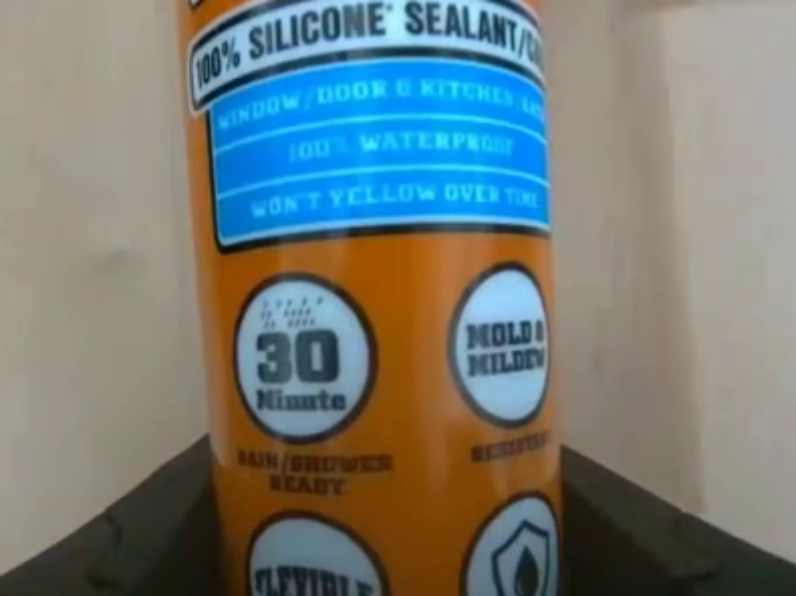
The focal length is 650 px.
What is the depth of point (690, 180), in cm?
13.2
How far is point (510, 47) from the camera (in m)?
0.07
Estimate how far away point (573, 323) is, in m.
0.13
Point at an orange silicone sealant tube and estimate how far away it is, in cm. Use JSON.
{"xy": [365, 91], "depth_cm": 6.7}
